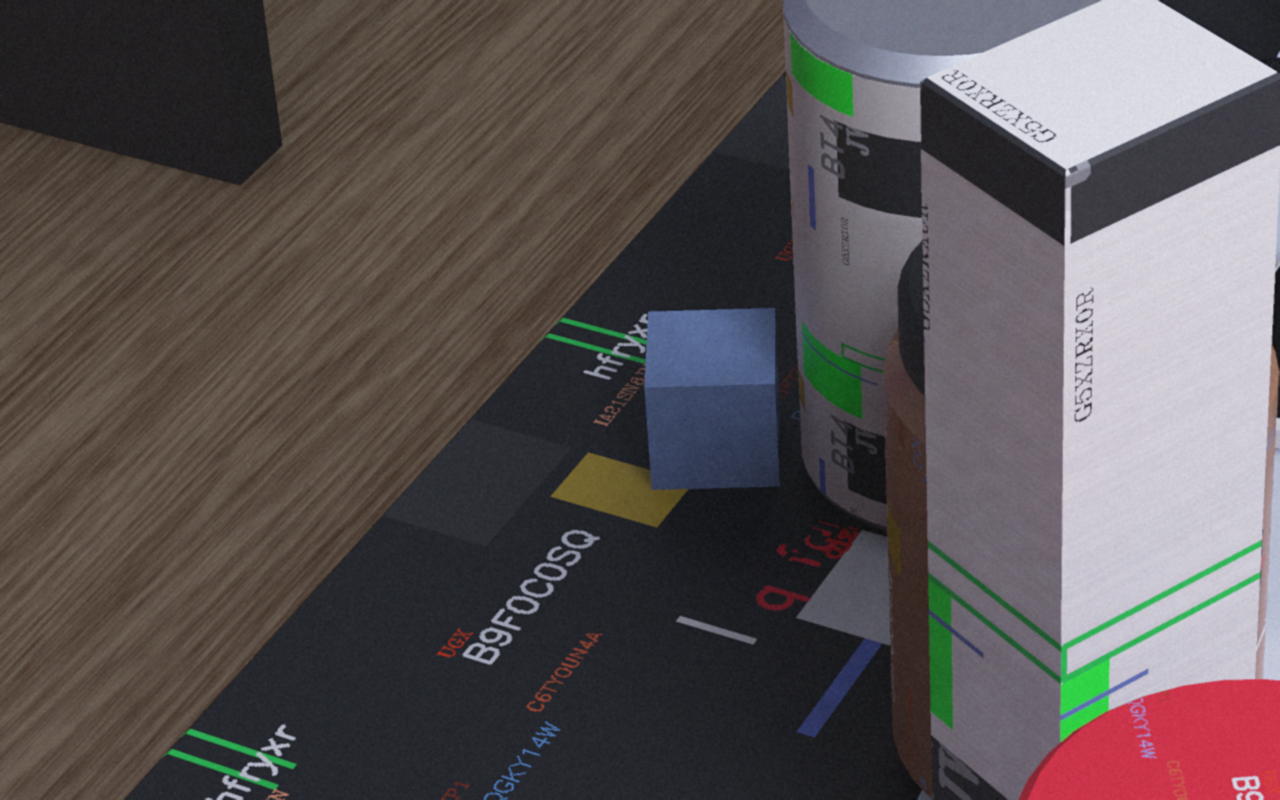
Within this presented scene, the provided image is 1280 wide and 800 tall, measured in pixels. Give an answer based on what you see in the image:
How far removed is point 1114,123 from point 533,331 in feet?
5.80

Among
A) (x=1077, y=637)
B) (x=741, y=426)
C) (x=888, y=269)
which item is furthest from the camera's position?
(x=741, y=426)

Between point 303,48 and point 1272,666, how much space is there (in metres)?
1.90

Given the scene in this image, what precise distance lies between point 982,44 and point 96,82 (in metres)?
1.80

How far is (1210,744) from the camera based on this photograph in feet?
1.94

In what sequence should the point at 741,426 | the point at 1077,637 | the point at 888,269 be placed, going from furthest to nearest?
the point at 741,426 > the point at 888,269 > the point at 1077,637

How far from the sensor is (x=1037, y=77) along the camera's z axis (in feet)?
1.97

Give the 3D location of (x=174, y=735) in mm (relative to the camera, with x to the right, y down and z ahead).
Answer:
(-249, 179, 2073)

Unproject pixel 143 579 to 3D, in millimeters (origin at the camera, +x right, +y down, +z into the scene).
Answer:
(-279, 101, 2181)

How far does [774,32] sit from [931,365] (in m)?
1.99

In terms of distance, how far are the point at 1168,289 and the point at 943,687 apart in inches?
3.93

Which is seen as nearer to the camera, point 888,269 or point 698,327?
point 888,269

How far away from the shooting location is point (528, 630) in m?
0.82

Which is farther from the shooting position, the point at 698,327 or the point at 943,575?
the point at 698,327

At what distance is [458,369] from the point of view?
7.623ft

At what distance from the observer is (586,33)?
2.62m

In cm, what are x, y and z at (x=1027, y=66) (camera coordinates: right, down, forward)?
(6.0, -5.2, 60.3)

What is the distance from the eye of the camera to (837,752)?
0.78 metres

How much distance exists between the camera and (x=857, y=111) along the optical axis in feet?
2.52

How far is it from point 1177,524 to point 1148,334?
4.3 centimetres

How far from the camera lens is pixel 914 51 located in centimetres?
75.9

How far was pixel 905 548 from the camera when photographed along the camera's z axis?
0.73 m

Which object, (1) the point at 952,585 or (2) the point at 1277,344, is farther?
(2) the point at 1277,344
